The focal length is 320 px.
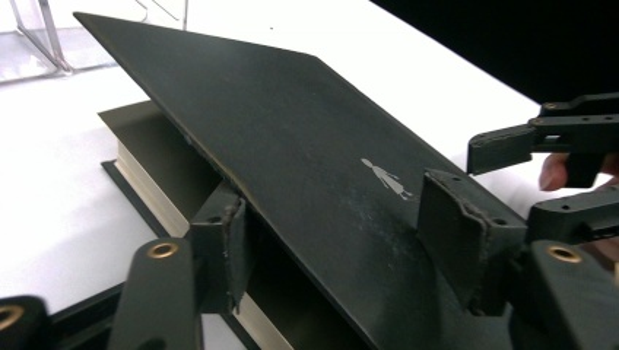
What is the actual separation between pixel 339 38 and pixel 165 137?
0.879ft

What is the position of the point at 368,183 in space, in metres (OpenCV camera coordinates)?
(0.022, 0.003, 0.119)

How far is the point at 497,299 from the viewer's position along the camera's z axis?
7.0cm

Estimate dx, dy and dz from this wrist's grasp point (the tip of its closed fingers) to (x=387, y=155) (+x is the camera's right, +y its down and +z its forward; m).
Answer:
(0.030, -0.018, 0.049)

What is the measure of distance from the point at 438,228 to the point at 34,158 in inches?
6.82

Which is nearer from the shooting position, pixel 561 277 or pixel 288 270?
pixel 561 277

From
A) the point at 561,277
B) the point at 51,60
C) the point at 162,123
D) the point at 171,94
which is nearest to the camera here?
the point at 561,277

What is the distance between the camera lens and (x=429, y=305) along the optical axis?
0.082 metres

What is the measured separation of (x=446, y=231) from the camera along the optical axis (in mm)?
84

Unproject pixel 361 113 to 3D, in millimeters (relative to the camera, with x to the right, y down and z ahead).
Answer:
(31, -37, 190)

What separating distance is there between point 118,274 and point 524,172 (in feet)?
1.043

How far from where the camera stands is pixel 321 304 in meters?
0.116

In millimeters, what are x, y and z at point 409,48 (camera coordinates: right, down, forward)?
(127, -162, 404)

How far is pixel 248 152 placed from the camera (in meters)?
0.092

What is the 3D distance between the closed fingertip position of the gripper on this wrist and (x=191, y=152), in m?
0.072

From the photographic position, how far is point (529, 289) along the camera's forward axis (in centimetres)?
6.0

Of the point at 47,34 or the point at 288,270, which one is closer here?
the point at 288,270

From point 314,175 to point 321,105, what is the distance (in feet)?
0.258

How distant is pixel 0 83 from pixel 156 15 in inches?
5.27

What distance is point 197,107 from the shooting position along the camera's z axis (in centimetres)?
9.6

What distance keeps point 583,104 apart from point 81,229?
274mm

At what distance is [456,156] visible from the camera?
0.869ft

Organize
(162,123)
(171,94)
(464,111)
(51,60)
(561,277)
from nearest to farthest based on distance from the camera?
1. (561,277)
2. (171,94)
3. (162,123)
4. (51,60)
5. (464,111)

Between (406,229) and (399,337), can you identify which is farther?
(406,229)

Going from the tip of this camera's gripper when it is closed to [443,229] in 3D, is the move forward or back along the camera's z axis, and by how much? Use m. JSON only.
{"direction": "back", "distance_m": 0.028}

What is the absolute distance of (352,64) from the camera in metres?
0.318

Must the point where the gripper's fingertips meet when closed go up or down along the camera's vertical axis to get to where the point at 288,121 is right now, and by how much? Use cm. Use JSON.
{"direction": "up", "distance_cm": 2.9}
